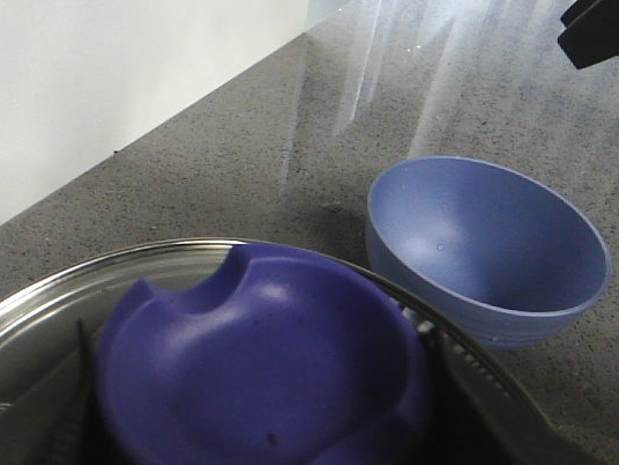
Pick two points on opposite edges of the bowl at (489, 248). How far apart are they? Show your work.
Real size ≈ 15.0 cm
Edge pixels: (381, 175), (584, 312)
Size in the image = √((584 - 381)² + (312 - 175)²) = 245 px
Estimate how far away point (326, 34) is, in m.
0.718
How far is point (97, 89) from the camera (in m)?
0.431
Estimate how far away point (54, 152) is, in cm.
41.9
